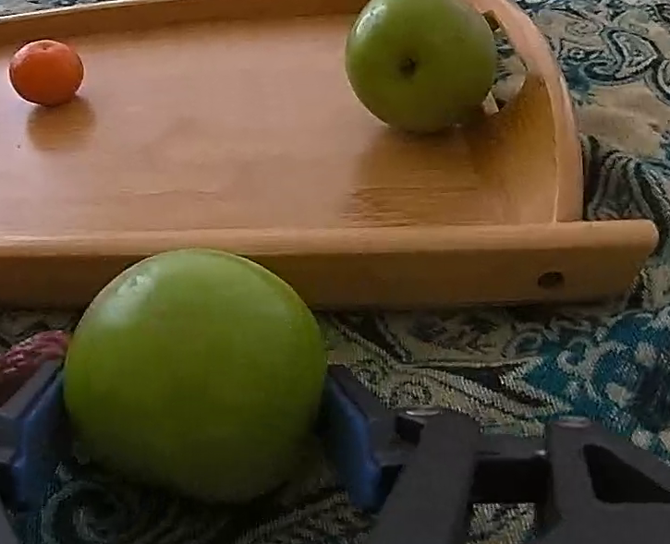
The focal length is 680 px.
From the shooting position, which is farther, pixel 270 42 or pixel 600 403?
pixel 270 42

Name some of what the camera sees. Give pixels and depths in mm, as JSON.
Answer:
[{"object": "big green apple", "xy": [196, 372], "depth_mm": 111}, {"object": "wooden tray", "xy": [167, 161], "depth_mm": 258}]

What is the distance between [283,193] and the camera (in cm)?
23.7

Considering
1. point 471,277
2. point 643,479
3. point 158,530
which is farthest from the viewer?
point 471,277

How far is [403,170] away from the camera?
24.3cm

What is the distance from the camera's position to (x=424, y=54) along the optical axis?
232 millimetres

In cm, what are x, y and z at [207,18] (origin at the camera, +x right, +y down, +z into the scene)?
(-7.2, -14.8, 38.0)

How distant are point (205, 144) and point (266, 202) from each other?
51 millimetres

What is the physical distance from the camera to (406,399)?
0.546 ft

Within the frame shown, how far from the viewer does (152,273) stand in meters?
0.12

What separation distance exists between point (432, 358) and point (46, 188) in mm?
162

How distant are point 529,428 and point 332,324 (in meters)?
0.07

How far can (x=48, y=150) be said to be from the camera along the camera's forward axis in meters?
0.27

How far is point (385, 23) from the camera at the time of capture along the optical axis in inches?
9.24

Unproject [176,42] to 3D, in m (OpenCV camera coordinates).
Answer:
(-0.085, -0.126, 0.356)

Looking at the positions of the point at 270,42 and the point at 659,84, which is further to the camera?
the point at 270,42

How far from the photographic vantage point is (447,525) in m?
0.07
